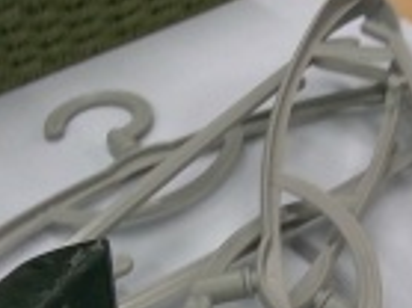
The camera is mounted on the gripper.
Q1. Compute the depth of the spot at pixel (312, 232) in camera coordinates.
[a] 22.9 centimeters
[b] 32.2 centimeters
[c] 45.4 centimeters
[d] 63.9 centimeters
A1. b

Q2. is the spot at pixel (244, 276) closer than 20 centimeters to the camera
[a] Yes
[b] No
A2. b

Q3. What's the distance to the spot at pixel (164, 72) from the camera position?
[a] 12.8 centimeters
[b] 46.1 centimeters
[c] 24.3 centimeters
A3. b

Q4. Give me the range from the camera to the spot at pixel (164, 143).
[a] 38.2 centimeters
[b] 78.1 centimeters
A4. a

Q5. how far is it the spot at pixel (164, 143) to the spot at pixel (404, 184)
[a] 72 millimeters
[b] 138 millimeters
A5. b

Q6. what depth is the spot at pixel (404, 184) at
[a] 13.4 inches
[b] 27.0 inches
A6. a

